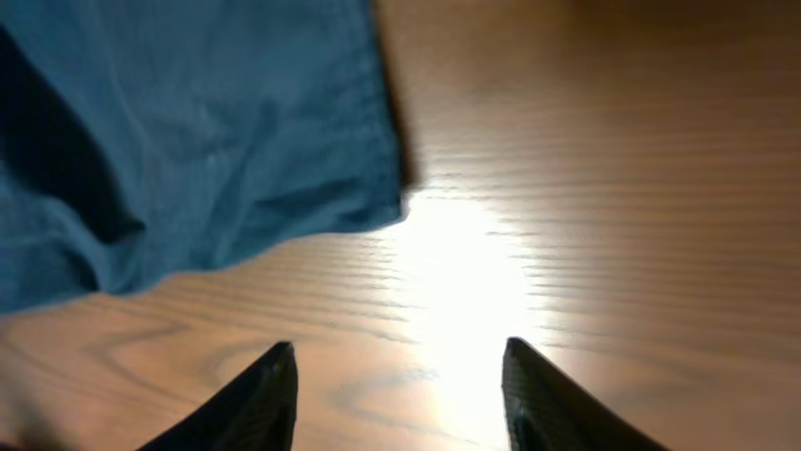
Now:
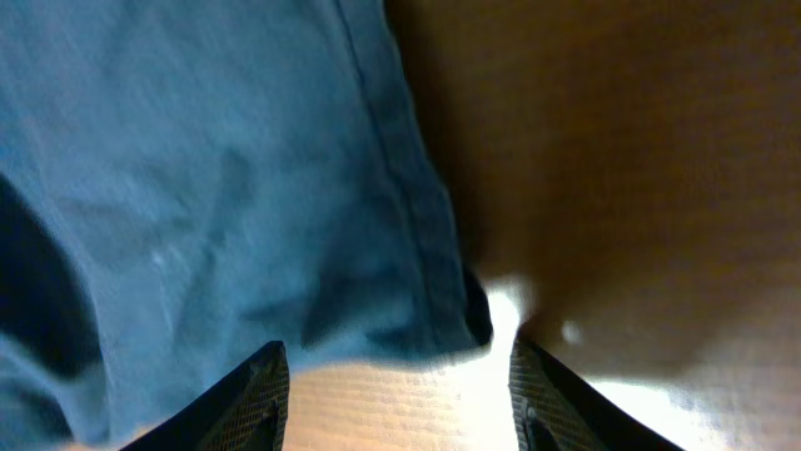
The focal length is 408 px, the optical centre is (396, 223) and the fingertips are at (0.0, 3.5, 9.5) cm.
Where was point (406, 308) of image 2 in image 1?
[361, 201]
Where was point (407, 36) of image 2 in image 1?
[385, 66]
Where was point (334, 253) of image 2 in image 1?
[322, 169]
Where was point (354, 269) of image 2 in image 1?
[333, 179]
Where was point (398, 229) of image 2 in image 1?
[363, 160]
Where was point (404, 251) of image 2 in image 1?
[364, 171]
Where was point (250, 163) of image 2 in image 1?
[277, 111]
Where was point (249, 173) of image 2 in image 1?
[275, 117]
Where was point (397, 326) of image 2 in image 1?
[354, 210]
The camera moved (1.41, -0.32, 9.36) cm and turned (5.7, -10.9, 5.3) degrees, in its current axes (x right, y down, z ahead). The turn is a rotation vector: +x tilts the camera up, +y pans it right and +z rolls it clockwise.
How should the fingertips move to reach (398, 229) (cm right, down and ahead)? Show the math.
Same point in image 1: (363, 160)
Lens distortion: too large to triangulate
Estimated depth ≈ 9.4 cm
Right of the camera = (x - centre x) · depth / focal length = (398 - 396) · 9.4 / 408 = 0.0 cm
Down from the camera = (y - centre y) · depth / focal length = (229 - 223) · 9.4 / 408 = 0.1 cm
Offset = (right, down, depth) - fingertips = (0.0, 0.1, 9.4) - (0.0, 3.5, 9.5) = (0.0, -3.4, -0.1) cm
Between the fingers? no
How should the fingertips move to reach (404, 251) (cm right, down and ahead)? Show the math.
Same point in image 1: (364, 171)
Lens distortion: too large to triangulate
Estimated depth ≈ 9.5 cm
Right of the camera = (x - centre x) · depth / focal length = (404 - 396) · 9.5 / 408 = 0.2 cm
Down from the camera = (y - centre y) · depth / focal length = (251 - 223) · 9.5 / 408 = 0.7 cm
Offset = (right, down, depth) - fingertips = (0.2, 0.7, 9.5) - (0.0, 3.5, 9.5) = (0.2, -2.8, 0.0) cm
Between the fingers? no
